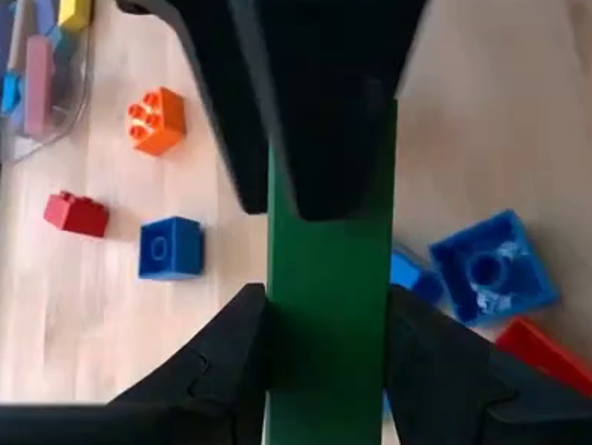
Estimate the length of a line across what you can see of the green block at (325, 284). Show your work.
True size ≈ 2.3 cm
Edge pixels: (269, 283), (388, 287)
Apparent size = √((388 - 269)² + (287 - 283)²) = 119 px
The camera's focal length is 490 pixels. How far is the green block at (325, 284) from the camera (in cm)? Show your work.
Depth = focal length · true size / apparent size = 490 · 2.3 / 119 = 9.5 cm
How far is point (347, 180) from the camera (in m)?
0.08
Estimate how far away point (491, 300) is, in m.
0.16
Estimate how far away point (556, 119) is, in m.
0.18
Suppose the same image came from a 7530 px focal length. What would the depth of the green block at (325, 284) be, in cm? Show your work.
Depth = focal length · true size / apparent size = 7530 · 2.3 / 119 = 145.5 cm
